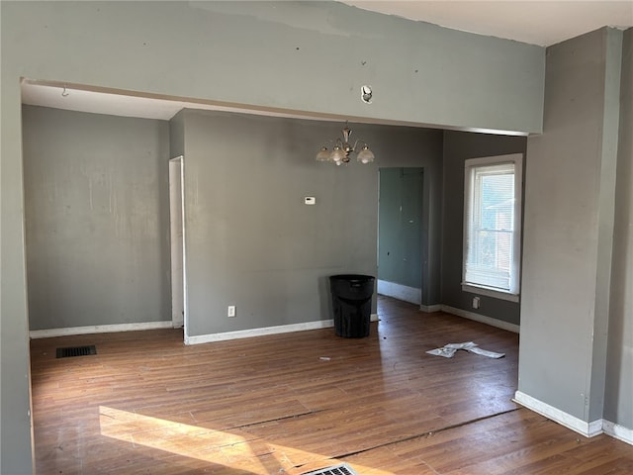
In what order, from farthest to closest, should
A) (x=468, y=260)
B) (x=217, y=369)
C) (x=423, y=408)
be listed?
(x=468, y=260) > (x=217, y=369) > (x=423, y=408)

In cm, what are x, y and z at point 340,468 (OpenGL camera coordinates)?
(14, -133, -268)

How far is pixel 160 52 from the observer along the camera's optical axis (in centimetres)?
214

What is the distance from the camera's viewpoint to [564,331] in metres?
3.21

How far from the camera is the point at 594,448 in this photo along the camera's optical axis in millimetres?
2924

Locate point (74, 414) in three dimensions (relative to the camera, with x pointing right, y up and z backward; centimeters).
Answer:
(-175, -127, -335)

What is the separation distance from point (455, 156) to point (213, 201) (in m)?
3.36

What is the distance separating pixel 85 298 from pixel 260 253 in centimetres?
210

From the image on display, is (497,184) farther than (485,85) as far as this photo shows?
Yes

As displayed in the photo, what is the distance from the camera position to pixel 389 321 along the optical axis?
609 cm

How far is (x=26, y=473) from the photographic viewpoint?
76.7 inches

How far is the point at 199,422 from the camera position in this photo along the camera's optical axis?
128 inches

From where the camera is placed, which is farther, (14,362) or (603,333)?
(603,333)

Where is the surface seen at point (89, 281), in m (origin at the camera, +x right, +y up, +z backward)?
(-2.64, -0.51, -5.40)

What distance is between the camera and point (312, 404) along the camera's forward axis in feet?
11.7

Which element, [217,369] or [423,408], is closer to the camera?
[423,408]

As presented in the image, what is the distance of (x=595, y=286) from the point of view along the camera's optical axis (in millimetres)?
3010

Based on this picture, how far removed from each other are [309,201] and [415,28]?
300 centimetres

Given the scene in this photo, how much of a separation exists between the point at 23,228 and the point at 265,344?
11.2 ft

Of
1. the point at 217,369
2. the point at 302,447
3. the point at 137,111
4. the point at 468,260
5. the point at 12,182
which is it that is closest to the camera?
the point at 12,182

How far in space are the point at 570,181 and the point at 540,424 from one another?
169 cm

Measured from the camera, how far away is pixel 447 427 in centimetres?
320

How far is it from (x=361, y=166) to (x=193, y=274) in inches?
96.5
